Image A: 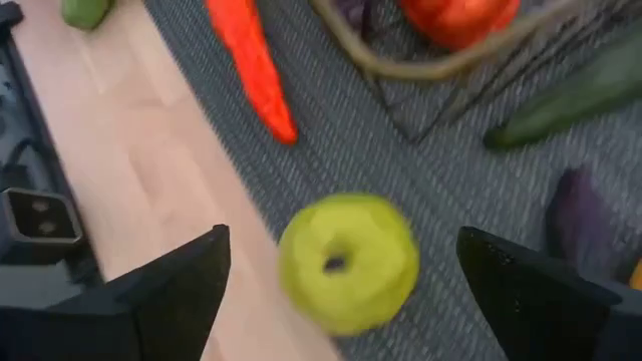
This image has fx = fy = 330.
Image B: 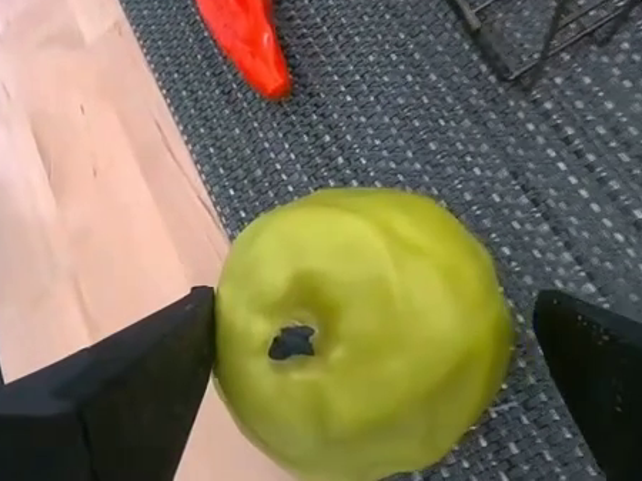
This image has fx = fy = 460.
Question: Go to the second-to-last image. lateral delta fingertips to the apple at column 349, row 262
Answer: Right 0.4 cm

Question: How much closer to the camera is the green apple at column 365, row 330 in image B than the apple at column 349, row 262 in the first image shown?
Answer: 5.7 cm

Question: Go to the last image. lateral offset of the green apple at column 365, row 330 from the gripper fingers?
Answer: Left 0.5 cm

